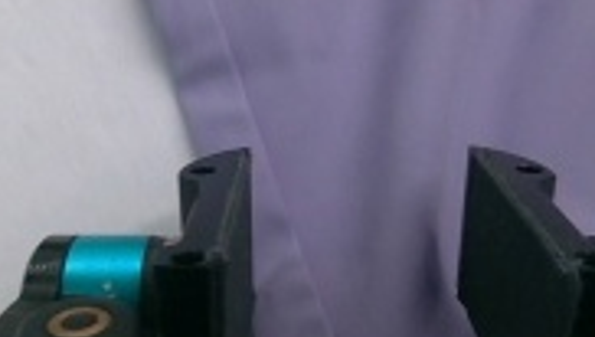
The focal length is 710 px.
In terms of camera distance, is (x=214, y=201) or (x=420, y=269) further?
(x=420, y=269)

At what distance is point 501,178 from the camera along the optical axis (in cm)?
9.4

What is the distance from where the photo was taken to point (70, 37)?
13.7 cm

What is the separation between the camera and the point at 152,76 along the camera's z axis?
0.13 metres

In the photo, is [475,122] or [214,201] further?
[475,122]

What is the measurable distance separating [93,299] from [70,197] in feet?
0.16

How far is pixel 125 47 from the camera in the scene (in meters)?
0.14

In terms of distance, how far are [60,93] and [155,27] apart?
0.076ft

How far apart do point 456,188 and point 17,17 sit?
0.09m

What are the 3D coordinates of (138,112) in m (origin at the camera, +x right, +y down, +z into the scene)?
(-0.029, -0.010, 0.129)

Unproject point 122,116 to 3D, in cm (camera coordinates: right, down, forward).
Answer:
(-3.2, -0.9, 12.8)

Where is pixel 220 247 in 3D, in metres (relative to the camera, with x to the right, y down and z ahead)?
(-0.008, 0.009, 0.077)

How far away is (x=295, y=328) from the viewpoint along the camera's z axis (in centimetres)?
9.8

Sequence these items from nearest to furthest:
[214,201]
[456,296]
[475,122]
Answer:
[214,201], [456,296], [475,122]

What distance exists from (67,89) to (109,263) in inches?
2.38

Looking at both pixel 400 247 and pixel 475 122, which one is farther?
pixel 475 122

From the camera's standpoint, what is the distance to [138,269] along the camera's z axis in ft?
0.26

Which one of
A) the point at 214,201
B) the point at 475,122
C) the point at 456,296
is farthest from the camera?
the point at 475,122

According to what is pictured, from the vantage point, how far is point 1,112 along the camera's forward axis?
0.414ft

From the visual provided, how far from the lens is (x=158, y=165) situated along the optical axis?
12.4 centimetres

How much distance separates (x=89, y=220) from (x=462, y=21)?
8.6cm

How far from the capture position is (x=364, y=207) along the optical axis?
0.378 ft
